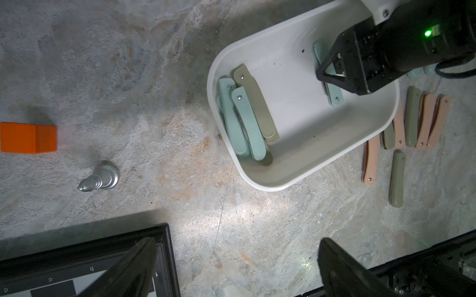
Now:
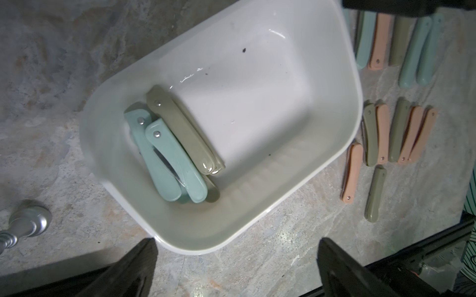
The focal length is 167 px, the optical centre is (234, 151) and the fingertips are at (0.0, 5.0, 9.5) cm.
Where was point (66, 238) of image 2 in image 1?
[128, 196]
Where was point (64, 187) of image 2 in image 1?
[131, 152]
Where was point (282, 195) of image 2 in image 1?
[314, 166]
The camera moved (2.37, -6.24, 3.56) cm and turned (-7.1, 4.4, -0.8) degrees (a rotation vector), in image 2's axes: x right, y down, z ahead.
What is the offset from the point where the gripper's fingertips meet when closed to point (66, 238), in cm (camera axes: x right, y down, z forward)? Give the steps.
Same point in image 1: (128, 196)
Lens distortion: small
Corrected for the turn = (128, 196) rotated by (7.1, -4.4, 0.8) degrees = (112, 175)
Shift in y = 175 - 238 = -63 px
Pixels from centre = 175 - 151 = 24 px
Depth = (focal length * move down - pixels from centre * move ahead) / shift = (167 * (-6.24) - 24 * 3.56) / (-63) = (-1042.08 - 85.44) / (-63) = -1127.52 / (-63) = 17.9 cm
Right of the camera: about -18.1 cm
Down from the camera: about 8.8 cm
From the fingertips = (right, down, depth) - fingertips = (-18.1, 8.8, 17.9) - (0.0, 5.0, 9.5) = (-18.1, 3.8, 8.4) cm
Would the fingertips close on that exact spot? no
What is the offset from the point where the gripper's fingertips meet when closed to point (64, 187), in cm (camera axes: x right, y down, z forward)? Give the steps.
Same point in image 1: (131, 152)
Lens distortion: small
Corrected for the turn = (131, 152) rotated by (7.1, -4.4, 0.8) degrees = (112, 129)
Shift in y = 129 - 187 = -58 px
Pixels from centre = 129 - 151 = -22 px
Depth = (focal length * move down - pixels from centre * move ahead) / shift = (167 * (-6.24) - (-22) * 3.56) / (-58) = (-1042.08 - (-78.32)) / (-58) = -963.76 / (-58) = 16.6 cm
Right of the camera: about -17.0 cm
Down from the camera: about 3.4 cm
From the fingertips = (right, down, depth) - fingertips = (-17.0, 3.4, 16.6) - (0.0, 5.0, 9.5) = (-17.0, -1.6, 7.1) cm
Would the fingertips close on that exact spot? no
